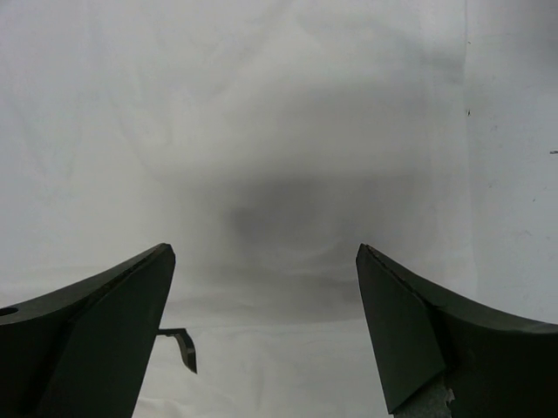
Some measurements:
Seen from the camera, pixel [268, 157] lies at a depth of 18.7 cm.
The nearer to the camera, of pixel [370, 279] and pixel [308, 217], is pixel [370, 279].
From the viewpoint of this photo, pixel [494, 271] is 20.6 cm away.
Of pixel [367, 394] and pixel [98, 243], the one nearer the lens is pixel [98, 243].
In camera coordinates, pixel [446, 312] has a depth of 7.7 cm.
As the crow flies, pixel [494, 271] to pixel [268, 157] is 15.4 cm.
